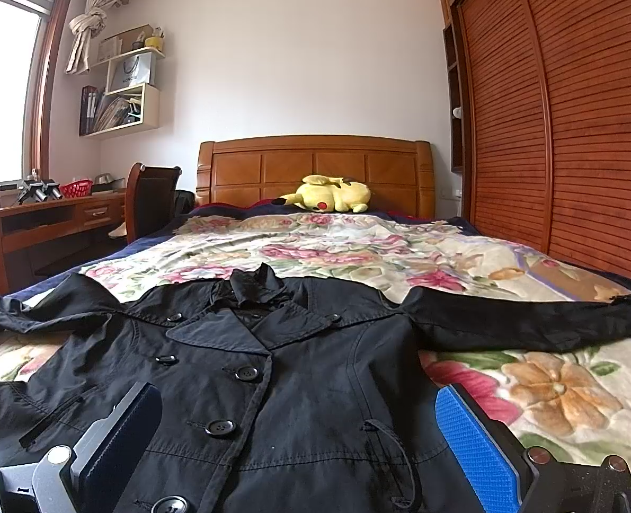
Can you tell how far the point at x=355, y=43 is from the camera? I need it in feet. 6 feet
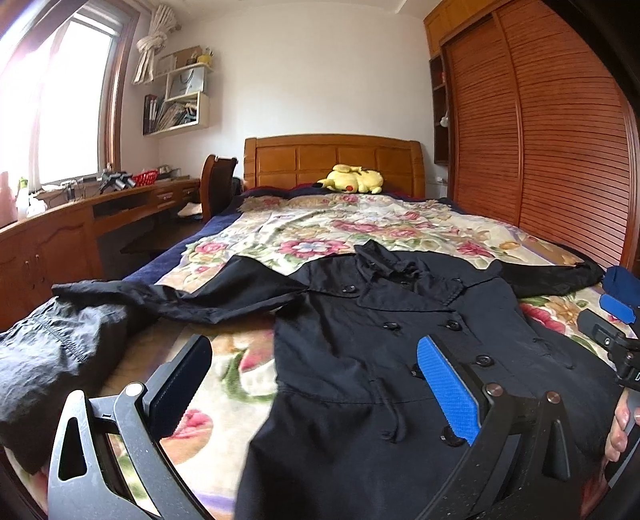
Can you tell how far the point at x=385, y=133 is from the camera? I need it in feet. 6 feet
